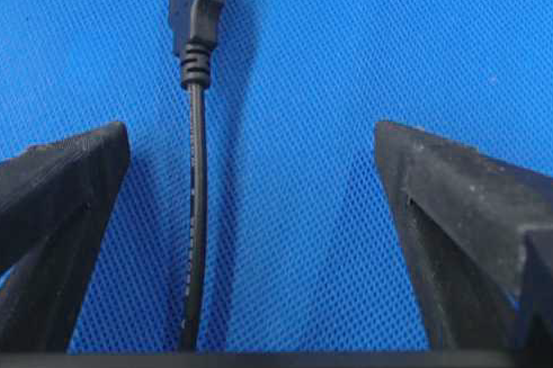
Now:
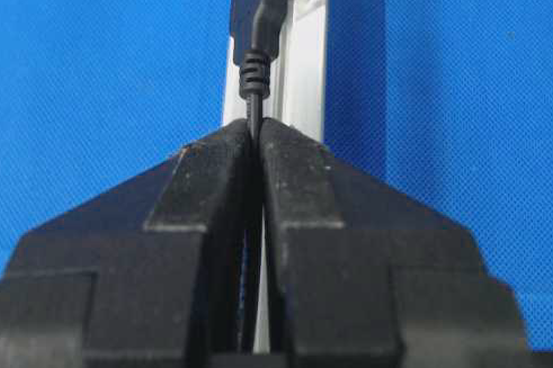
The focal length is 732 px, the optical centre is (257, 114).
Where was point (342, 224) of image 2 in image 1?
on the gripper
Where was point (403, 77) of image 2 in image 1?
out of view
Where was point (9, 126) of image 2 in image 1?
out of view
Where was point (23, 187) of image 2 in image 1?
out of view
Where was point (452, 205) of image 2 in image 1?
out of view
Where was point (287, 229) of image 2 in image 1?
on the gripper
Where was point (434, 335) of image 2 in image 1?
on the gripper
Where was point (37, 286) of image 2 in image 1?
on the gripper
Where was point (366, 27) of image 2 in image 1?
out of view
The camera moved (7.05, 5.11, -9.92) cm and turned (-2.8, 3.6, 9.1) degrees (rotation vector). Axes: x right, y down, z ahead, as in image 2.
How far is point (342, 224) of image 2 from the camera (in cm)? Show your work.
Match in image 1: it moves with the camera, so can't triangulate
Depth ~ 9.1 cm
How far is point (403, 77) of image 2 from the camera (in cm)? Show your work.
Match in image 1: out of view, so can't triangulate
Depth ~ 23.8 cm
